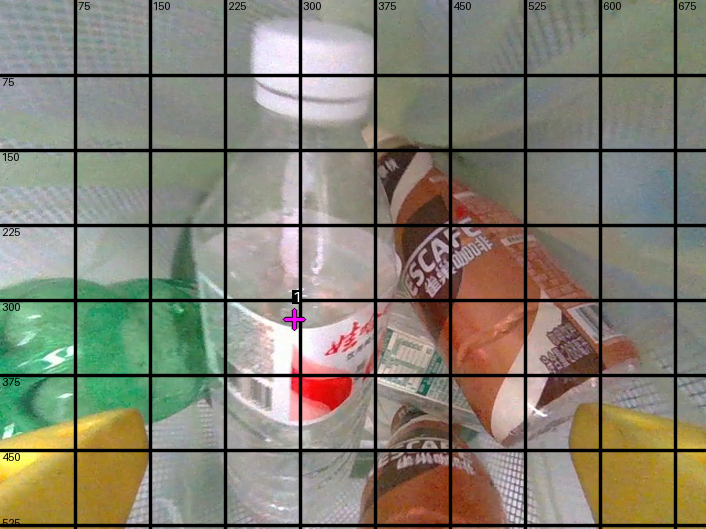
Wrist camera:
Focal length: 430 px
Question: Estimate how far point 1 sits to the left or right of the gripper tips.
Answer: left: 0.019 m

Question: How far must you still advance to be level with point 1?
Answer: about 0.039 m

